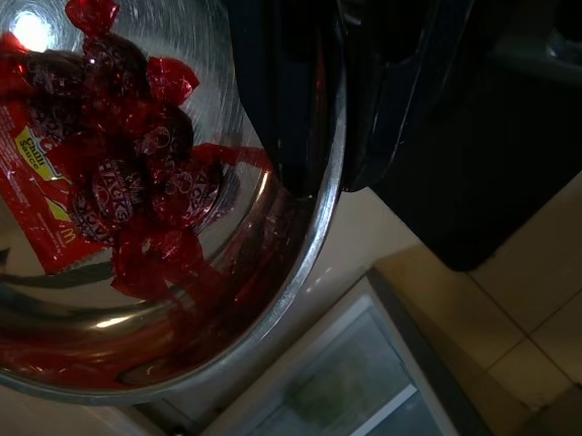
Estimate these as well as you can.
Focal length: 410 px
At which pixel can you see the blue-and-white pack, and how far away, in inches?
Not in view
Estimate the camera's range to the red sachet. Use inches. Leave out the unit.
5.7
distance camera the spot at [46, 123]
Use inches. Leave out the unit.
5.3
